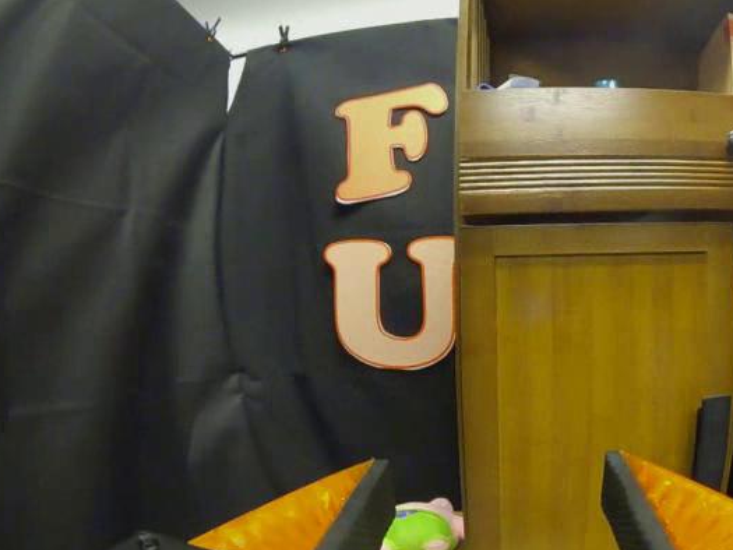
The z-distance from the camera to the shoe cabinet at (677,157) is 34.8 cm.
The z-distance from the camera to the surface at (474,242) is 41.6 cm.
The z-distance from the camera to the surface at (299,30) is 120.7 cm.
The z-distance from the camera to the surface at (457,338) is 42.0 cm.
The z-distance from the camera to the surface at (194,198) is 99.7 cm.
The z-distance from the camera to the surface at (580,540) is 36.3 cm.
